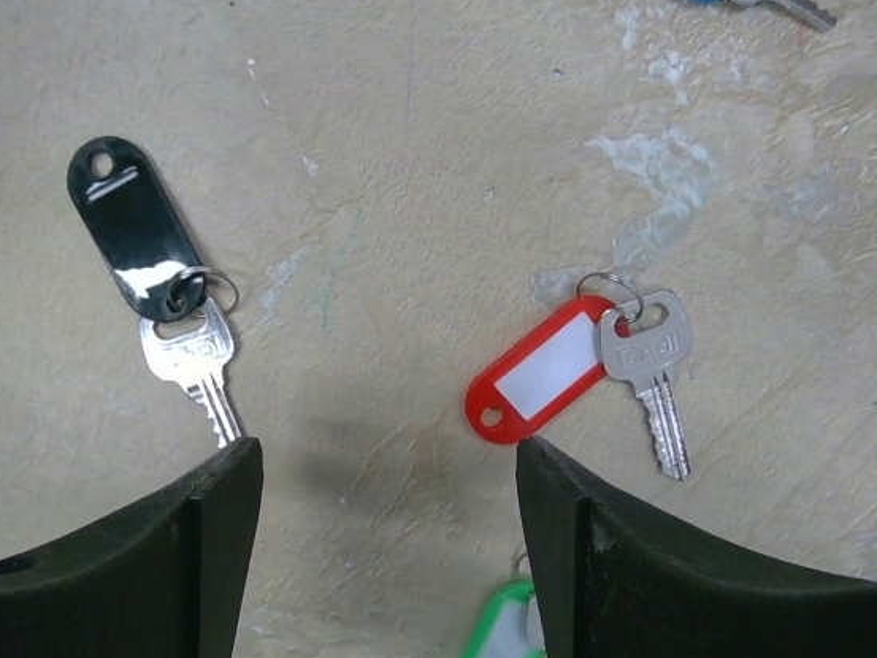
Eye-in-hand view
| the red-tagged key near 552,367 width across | 2 centimeters |
